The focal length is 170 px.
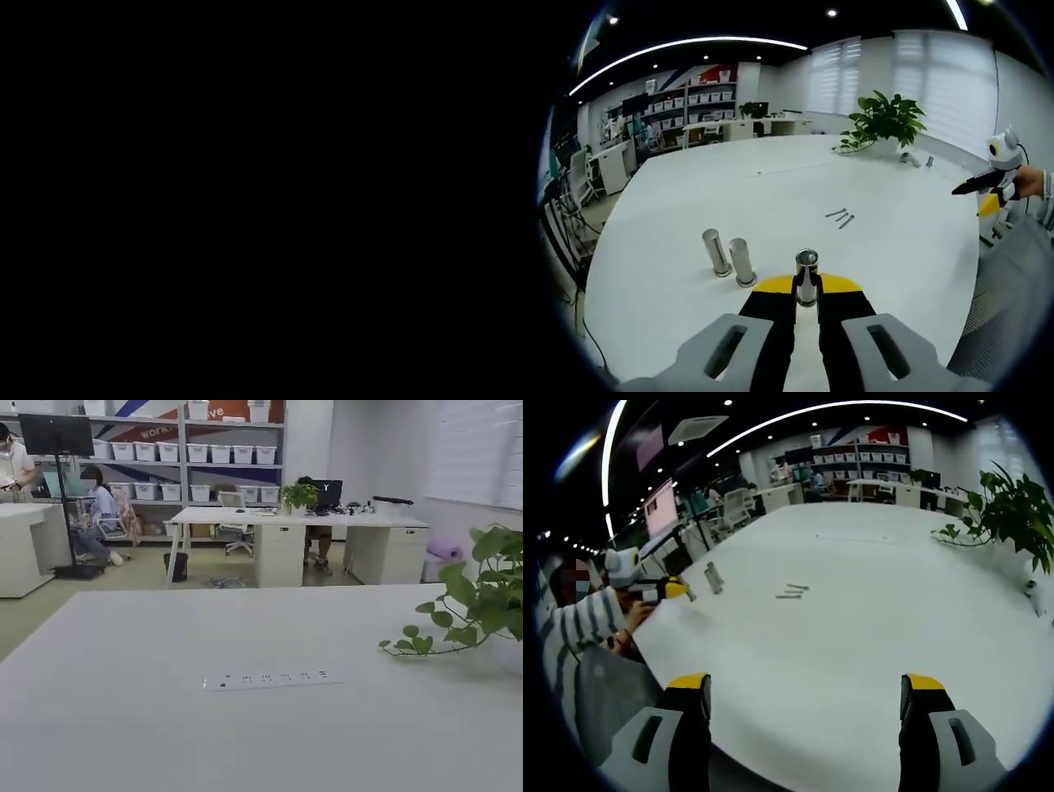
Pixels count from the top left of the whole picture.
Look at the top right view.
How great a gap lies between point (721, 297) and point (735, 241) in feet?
0.253

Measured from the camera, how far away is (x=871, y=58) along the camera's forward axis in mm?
2096

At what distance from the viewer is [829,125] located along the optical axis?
10.972 ft

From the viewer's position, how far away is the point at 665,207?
301mm

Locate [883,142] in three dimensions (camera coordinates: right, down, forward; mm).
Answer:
(385, -281, 751)

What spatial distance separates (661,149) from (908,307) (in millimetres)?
4589

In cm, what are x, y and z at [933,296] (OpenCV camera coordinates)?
(18.3, 13.7, 16.7)

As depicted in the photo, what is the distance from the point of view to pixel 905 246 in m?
0.262

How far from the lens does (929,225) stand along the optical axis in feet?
1.052

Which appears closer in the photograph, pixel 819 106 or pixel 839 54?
pixel 839 54

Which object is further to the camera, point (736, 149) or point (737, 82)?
point (737, 82)

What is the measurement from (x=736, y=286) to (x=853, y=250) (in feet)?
0.575

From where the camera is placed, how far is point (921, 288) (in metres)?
0.182

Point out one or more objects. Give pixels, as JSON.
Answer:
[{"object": "long light strip", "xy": [694, 40]}]

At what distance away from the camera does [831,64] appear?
2843 millimetres

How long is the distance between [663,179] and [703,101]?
4602mm

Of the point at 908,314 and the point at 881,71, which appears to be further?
the point at 881,71

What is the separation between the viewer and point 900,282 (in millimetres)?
196
